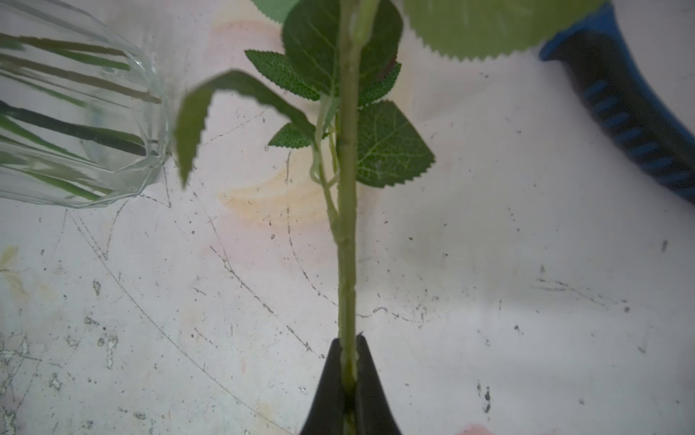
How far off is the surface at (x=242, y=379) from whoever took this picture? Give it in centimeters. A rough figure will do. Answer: 16 cm
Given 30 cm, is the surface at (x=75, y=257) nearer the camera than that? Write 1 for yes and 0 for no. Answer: 1
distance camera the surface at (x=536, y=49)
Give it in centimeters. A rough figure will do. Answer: 12 cm
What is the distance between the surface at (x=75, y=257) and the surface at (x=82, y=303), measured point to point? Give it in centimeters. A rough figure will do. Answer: 3 cm
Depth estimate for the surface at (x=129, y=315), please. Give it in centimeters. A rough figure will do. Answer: 18 cm
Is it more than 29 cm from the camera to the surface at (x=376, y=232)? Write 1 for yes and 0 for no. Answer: 0
